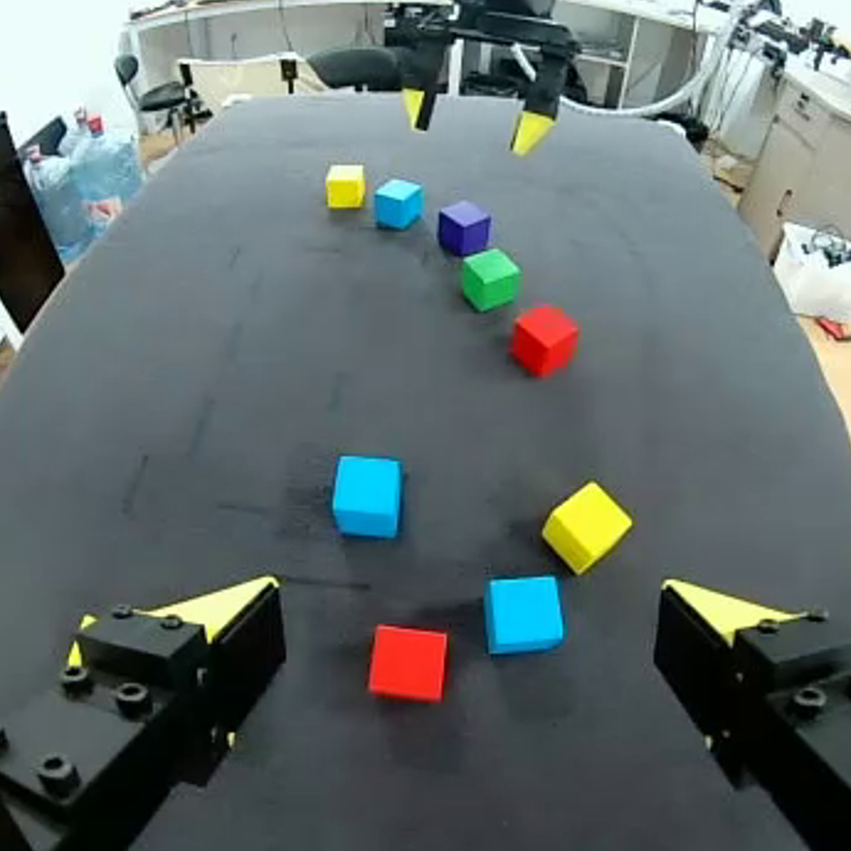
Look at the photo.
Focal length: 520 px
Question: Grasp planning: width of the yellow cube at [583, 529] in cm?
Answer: 3.7

